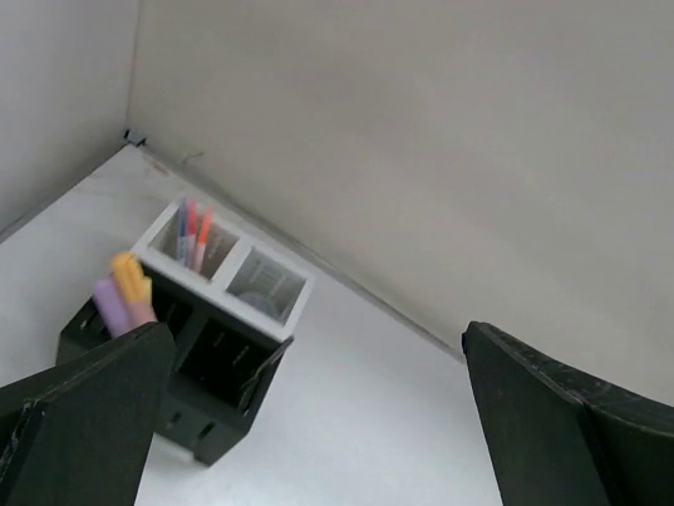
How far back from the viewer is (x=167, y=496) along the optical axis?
19.63 inches

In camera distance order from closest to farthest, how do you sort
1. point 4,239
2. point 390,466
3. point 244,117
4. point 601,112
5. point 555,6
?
point 555,6, point 601,112, point 4,239, point 390,466, point 244,117

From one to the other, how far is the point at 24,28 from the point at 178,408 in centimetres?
39.2

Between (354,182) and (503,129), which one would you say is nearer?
(503,129)

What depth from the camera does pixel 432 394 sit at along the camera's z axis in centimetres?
75.9

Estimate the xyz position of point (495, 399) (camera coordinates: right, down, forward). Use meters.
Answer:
(0.041, 0.038, 0.126)

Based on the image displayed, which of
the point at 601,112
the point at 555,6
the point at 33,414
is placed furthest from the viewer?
the point at 601,112

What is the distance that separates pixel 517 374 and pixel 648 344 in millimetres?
733

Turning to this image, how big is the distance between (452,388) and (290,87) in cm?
51.9

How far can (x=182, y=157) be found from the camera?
30.91 inches

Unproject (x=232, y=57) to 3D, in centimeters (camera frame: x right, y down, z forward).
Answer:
(-13.5, -25.3, 64.7)

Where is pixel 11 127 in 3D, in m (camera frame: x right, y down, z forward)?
(-0.353, -0.136, 0.535)

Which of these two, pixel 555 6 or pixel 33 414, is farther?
pixel 555 6

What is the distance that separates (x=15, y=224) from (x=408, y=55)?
1.719 feet

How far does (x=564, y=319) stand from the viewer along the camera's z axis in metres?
0.728

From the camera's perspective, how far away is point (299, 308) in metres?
0.566

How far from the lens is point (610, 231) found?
620 millimetres

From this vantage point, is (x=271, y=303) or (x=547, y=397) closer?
(x=547, y=397)

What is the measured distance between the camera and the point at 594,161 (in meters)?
0.574

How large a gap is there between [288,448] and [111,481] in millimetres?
522

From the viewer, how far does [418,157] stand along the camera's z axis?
2.123 ft

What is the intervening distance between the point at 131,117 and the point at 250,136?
20.7 centimetres

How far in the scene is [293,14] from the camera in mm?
589
